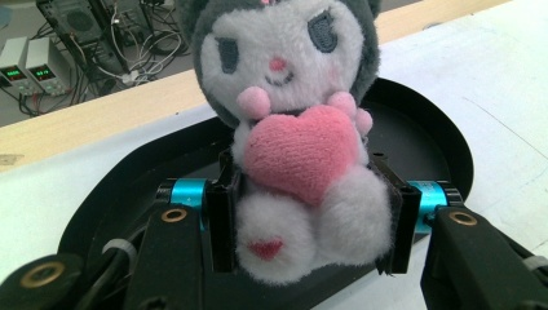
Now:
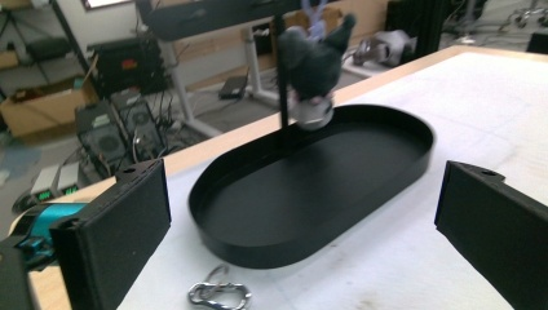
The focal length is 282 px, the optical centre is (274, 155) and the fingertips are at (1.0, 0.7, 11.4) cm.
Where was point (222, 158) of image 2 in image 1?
[137, 153]
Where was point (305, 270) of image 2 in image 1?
out of view
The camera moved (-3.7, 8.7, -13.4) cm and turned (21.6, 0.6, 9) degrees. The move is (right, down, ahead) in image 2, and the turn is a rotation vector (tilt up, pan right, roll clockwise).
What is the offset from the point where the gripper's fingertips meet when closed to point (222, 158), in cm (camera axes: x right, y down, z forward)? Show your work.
In image 1: (137, 153)
Lens distortion: small
Corrected for the turn = (137, 153) rotated by (-21.6, -0.6, -9) degrees = (131, 289)
Shift in y = 289 − 158 = 131 px
Pixels from centre = 289 − 155 = 134 px
Depth = (focal length × move down − pixels from centre × move ahead) ÷ shift = (282 × 8.7 − 134 × (-13.4)) ÷ 131 = (2453.4 − (-1795.6)) ÷ 131 = 4249 ÷ 131 = 32.4 cm
Right of the camera = (x − centre x) × depth ÷ focal length = (222 − 274) × 32.4 ÷ 282 = -6.0 cm
Down from the camera = (y − centre y) × depth ÷ focal length = (158 − 155) × 32.4 ÷ 282 = 0.3 cm
Offset = (right, down, depth) − fingertips = (-6.0, 0.3, 32.4) − (1.0, 0.7, 11.4) = (-7.0, -0.4, 21.0) cm
Would the fingertips close on that exact spot? no
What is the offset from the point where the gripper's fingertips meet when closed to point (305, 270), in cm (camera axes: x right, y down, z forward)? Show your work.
In image 1: out of view, so can't triangulate
Depth ≈ 23.0 cm
Right of the camera = (x − centre x) × depth ÷ focal length = (305 − 274) × 23.0 ÷ 282 = 2.5 cm
Down from the camera = (y − centre y) × depth ÷ focal length = (270 − 155) × 23.0 ÷ 282 = 9.4 cm
Offset = (right, down, depth) − fingertips = (2.5, 9.4, 23.0) − (1.0, 0.7, 11.4) = (1.5, 8.7, 11.6) cm
Would the fingertips close on that exact spot? no
